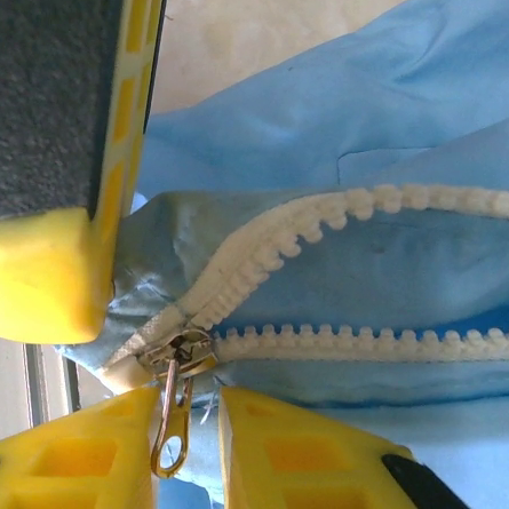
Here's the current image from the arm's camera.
- is it lined up with the slider at (179, 355) within 0.9in or not
Answer yes or no.
= Yes.
- what is distance of the slider at (179, 355) to the camera
Give it in inches. Leave out the unit.
= 3.6
